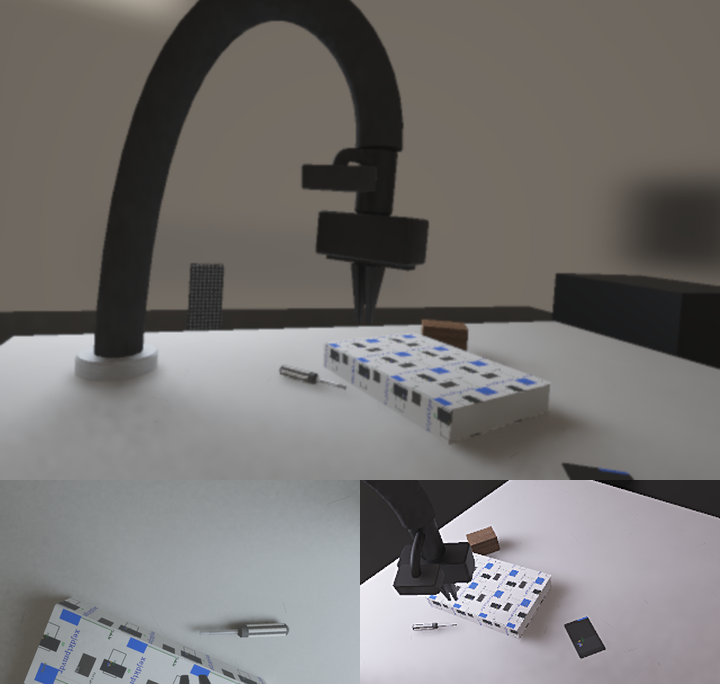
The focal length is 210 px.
1. Could you tell me how far apart the screwdriver at x=253, y=630 and the spot at x=357, y=536 really are?
151 millimetres.
2. camera to the screwdriver at x=253, y=630 distance pls
220 millimetres.
3. From the camera, how far is the spot at x=198, y=653?
230 millimetres.
4. Does the gap between the lens and the spot at x=276, y=508 exceed 500 millimetres?
No.
5. how far away is the spot at x=357, y=536 from the camera in this shot
225 millimetres.
